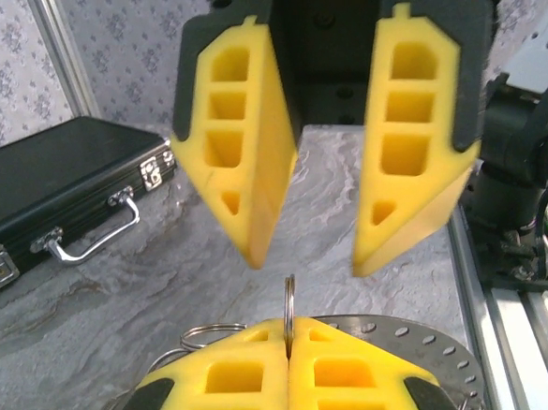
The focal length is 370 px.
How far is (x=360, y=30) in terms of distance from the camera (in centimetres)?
11.8

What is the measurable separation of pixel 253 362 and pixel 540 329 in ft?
1.053

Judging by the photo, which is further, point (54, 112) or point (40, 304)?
point (54, 112)

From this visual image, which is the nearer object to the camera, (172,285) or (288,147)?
(288,147)

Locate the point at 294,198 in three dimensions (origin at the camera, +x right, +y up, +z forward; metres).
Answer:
(0.026, 0.008, 0.470)

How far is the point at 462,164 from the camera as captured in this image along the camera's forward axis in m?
0.082

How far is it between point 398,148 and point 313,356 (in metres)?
0.052

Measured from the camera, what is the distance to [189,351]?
302 mm

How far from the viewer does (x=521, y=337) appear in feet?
0.943

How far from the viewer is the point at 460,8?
8.7 centimetres

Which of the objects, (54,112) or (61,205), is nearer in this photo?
(61,205)

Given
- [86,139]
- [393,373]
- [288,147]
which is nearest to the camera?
[393,373]

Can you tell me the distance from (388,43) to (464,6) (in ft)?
0.065

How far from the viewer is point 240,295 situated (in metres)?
0.346

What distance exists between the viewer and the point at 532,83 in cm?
30.2

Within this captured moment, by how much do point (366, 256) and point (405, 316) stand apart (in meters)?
0.259

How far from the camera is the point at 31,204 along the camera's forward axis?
0.381 meters

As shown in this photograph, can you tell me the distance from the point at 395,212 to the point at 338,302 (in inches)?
10.31

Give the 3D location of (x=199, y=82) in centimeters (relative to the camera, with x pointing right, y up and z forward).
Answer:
(-2.0, 3.3, 10.0)

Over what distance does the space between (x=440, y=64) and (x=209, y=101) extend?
0.193 feet

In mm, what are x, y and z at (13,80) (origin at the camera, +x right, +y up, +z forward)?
(-480, 230, 677)

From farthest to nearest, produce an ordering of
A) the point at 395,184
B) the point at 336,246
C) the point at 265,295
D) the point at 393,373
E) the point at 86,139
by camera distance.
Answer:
1. the point at 86,139
2. the point at 336,246
3. the point at 265,295
4. the point at 395,184
5. the point at 393,373

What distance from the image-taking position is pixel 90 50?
0.758 m
